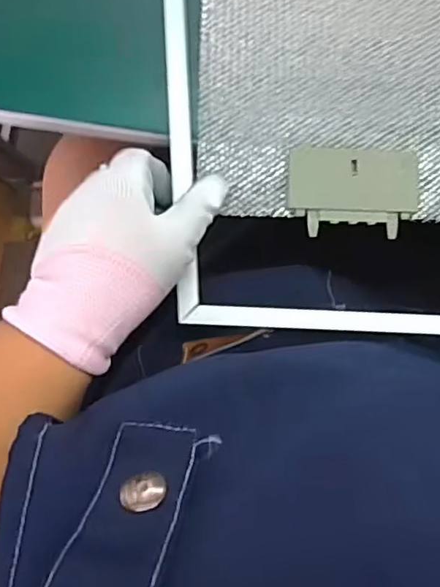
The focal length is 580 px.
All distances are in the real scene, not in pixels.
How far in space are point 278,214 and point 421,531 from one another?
0.22 metres

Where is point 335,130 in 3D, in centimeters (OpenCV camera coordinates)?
(7.7, -10.8, 37.3)

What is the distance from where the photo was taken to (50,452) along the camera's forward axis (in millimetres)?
206

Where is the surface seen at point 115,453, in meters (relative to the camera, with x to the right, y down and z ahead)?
(-0.033, 0.052, 0.203)

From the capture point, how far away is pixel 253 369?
0.869 ft

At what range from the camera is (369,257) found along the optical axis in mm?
460

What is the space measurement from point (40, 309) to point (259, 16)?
23.5 centimetres

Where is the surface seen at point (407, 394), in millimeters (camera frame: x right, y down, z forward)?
(88, 46, 269)

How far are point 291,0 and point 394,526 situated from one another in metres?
0.33

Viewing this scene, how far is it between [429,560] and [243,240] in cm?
31.9

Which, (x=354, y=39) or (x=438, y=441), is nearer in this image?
(x=438, y=441)

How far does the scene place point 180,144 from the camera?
0.37 m

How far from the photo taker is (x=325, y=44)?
37.6cm

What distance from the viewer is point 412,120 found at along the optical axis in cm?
37.3

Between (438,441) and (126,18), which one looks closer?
(438,441)

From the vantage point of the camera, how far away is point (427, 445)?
0.771 ft

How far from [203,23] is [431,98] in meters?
0.16

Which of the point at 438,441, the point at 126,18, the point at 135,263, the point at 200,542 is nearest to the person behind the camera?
the point at 200,542

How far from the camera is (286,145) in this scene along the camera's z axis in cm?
37.2

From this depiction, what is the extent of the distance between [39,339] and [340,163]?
0.678 feet

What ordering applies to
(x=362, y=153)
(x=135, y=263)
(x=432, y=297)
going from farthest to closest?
(x=432, y=297)
(x=362, y=153)
(x=135, y=263)

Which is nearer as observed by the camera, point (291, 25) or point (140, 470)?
point (140, 470)

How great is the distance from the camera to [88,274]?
305 millimetres
